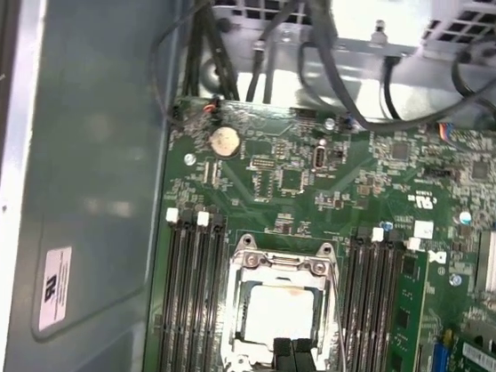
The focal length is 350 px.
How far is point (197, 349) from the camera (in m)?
0.244
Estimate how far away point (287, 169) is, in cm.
24.7
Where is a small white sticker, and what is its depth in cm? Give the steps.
Pixel: (58, 258)
Edge pixels: (51, 325), (59, 248)
Apparent size = √((59 − 51)² + (325 − 248)²) = 77 px
True size ≈ 3.1 cm
Distance from the camera = focal length × true size / apparent size = 350 × 3.1 / 77 = 14.1 cm
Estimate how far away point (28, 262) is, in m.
0.120
